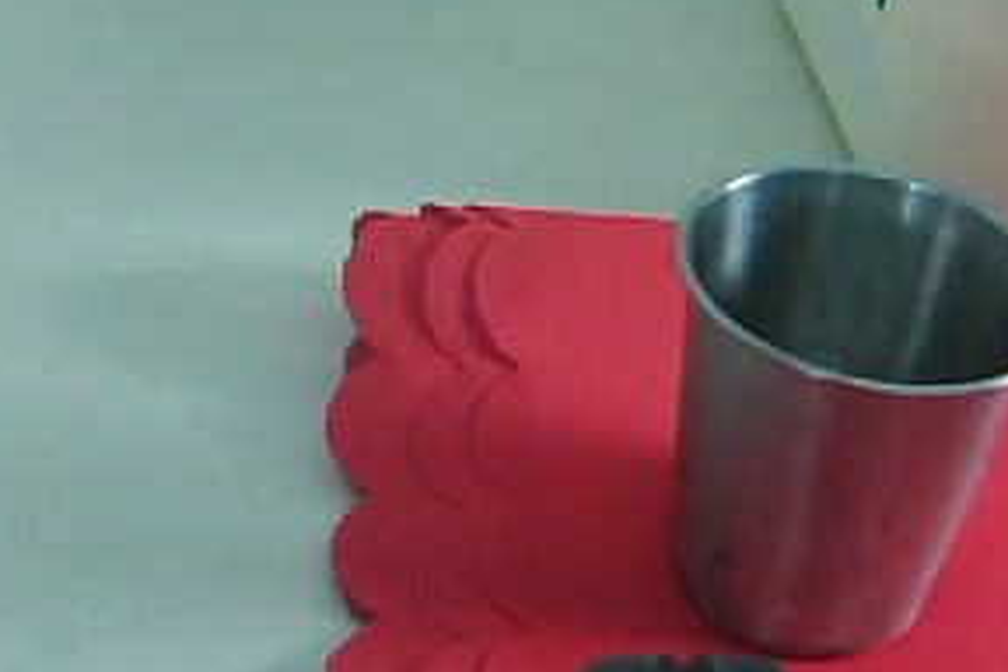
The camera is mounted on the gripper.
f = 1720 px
Side to side, the width of the cup is about 0.06 m.
The estimated length of the cup is 0.10 m.
